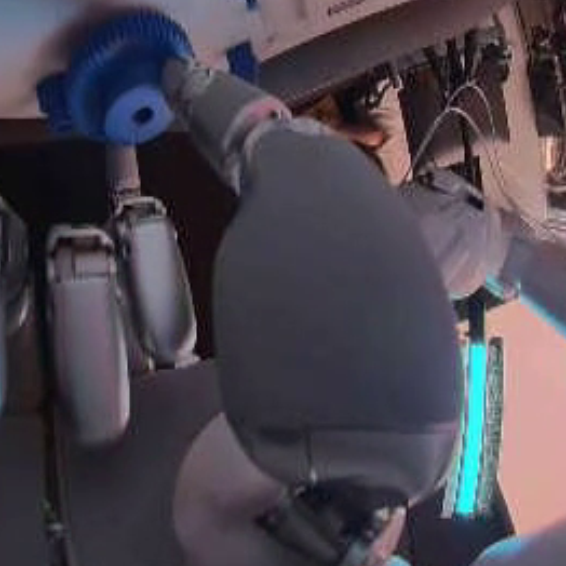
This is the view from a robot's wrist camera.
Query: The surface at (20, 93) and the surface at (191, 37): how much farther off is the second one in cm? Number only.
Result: 4.0
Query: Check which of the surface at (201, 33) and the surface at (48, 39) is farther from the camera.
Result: surface at (201, 33)
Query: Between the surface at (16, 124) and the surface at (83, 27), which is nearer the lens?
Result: surface at (83, 27)
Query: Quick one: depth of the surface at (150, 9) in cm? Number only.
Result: 8.9
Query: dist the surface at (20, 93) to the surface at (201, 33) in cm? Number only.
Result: 10.1
